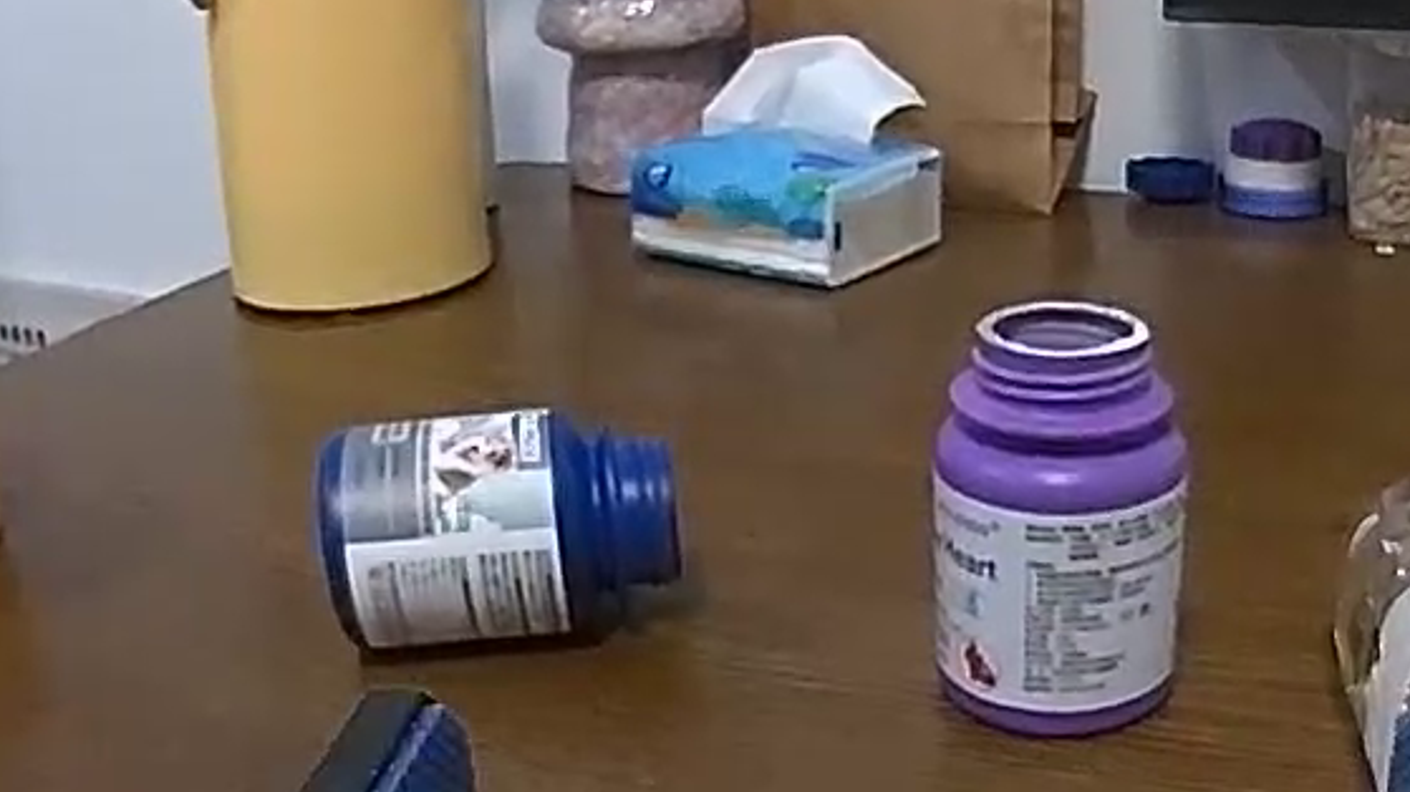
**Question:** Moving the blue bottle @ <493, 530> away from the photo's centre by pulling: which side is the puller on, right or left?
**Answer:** Left

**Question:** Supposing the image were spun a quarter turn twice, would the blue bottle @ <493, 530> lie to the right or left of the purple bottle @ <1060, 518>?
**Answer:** Right

